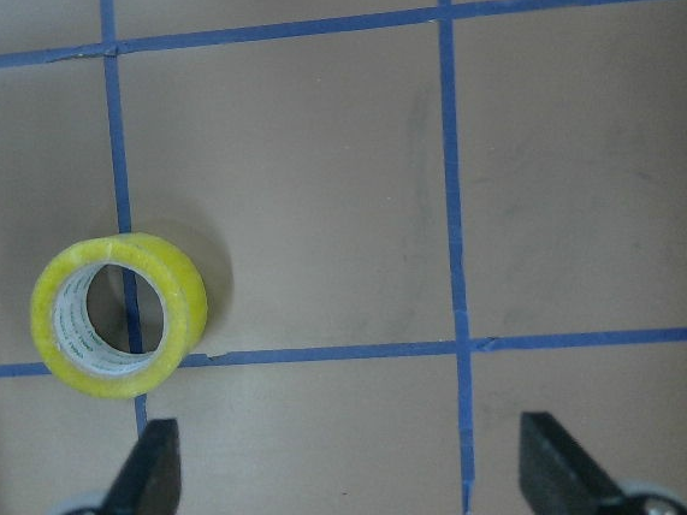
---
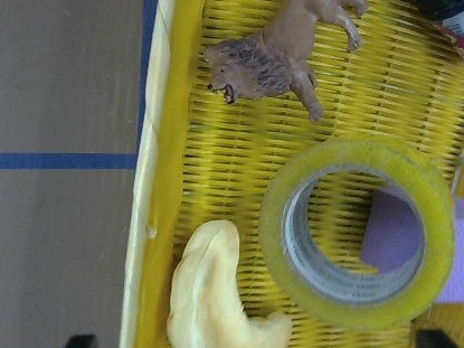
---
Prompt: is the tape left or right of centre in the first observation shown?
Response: left

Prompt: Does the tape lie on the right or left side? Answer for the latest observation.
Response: right

